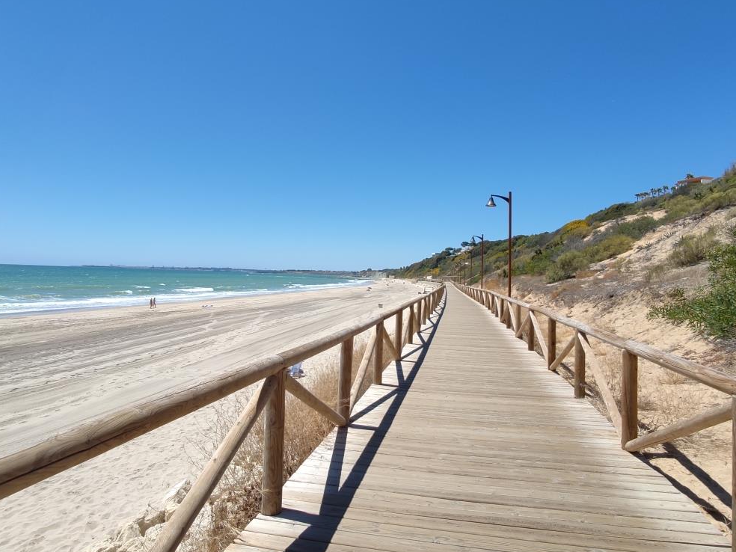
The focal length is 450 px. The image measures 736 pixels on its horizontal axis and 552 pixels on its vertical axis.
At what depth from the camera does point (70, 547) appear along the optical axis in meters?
4.68

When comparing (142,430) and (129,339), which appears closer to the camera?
(142,430)

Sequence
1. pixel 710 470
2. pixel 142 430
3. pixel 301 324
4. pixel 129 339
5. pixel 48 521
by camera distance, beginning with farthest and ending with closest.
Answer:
pixel 301 324, pixel 129 339, pixel 48 521, pixel 710 470, pixel 142 430

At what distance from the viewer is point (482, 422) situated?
4.58m

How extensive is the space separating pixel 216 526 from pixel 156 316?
867 inches

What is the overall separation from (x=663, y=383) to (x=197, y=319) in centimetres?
1988

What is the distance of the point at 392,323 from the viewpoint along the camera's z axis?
17.2 m

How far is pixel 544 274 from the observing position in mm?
25047

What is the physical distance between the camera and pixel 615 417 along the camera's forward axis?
4.05 metres

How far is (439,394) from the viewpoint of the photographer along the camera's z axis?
5627 millimetres

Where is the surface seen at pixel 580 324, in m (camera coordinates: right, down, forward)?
(2.47, 0.57, 5.16)

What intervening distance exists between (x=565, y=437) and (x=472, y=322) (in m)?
9.96

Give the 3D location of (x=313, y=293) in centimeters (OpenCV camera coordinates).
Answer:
(-569, 184, 4834)

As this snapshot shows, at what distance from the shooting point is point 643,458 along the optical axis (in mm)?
3701

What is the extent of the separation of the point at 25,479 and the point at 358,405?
13.0 feet

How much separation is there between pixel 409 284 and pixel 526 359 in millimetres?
67977

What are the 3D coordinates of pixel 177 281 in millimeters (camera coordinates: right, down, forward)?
(-30325, 843, 74187)

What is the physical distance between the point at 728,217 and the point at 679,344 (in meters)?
10.2

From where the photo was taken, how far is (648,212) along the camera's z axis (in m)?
31.7

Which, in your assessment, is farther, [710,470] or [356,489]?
[710,470]

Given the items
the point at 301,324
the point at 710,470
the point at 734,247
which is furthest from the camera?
the point at 301,324

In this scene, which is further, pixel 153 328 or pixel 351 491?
pixel 153 328

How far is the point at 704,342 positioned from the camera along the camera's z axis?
7.24 m
